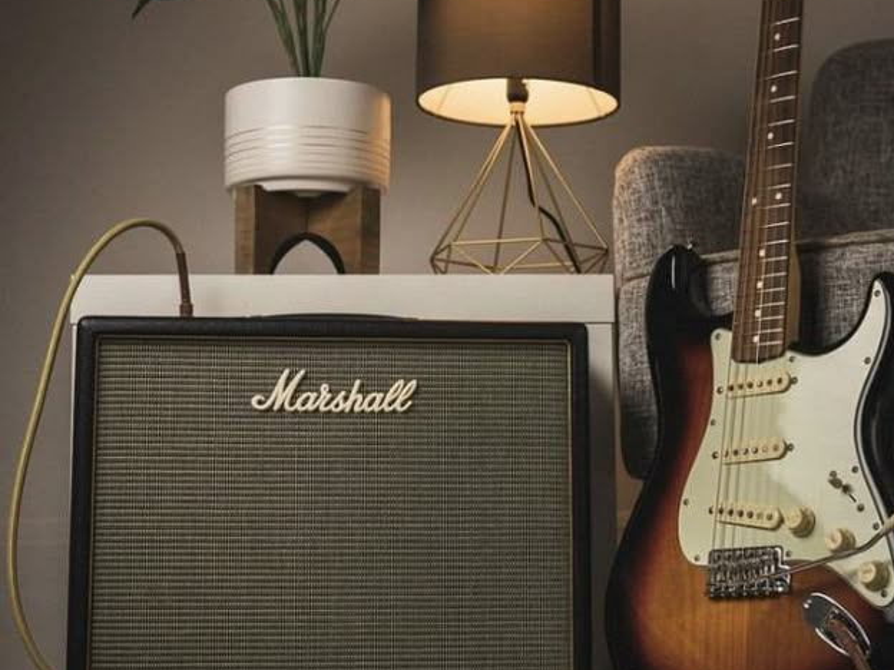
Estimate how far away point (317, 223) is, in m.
1.767
